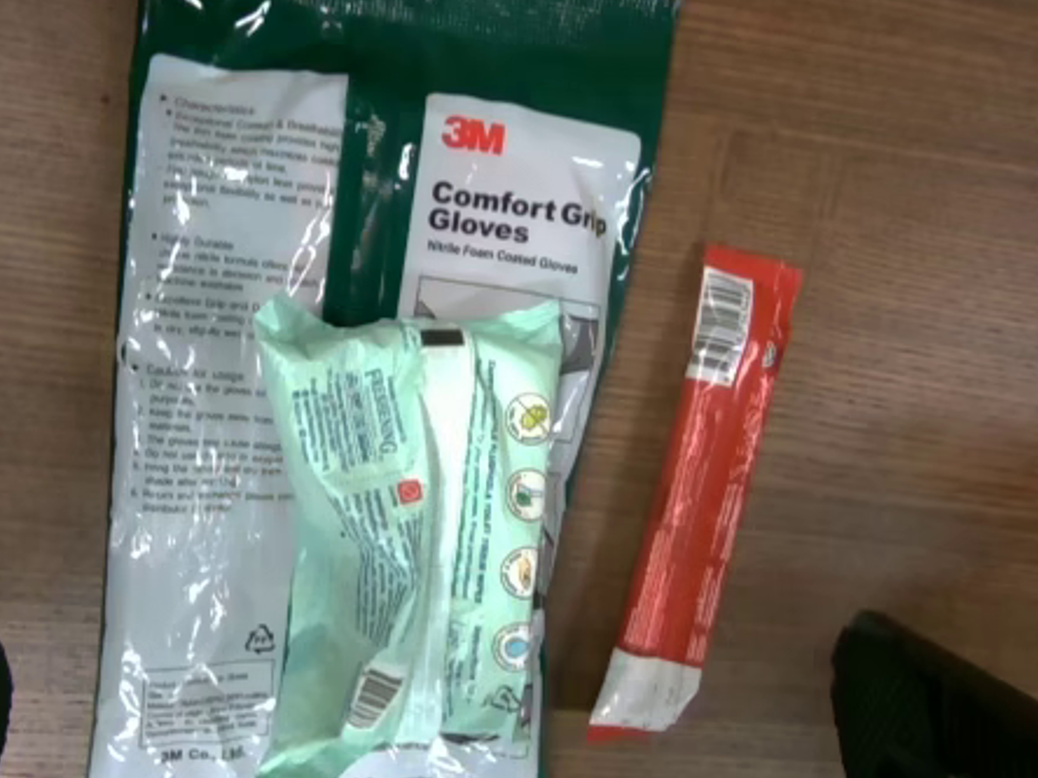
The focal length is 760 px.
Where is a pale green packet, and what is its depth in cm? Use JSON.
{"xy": [407, 398], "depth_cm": 18.0}
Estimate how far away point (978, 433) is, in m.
0.244
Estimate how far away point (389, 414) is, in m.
0.178
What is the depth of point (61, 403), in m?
0.209
